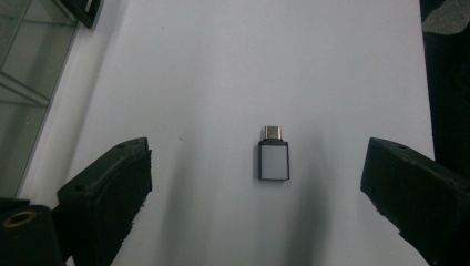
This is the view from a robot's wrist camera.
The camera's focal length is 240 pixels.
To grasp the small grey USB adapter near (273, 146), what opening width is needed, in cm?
Around 1.4cm.
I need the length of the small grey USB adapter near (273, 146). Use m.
Around 0.028m.
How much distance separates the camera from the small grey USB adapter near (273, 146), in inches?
Around 4.6in.
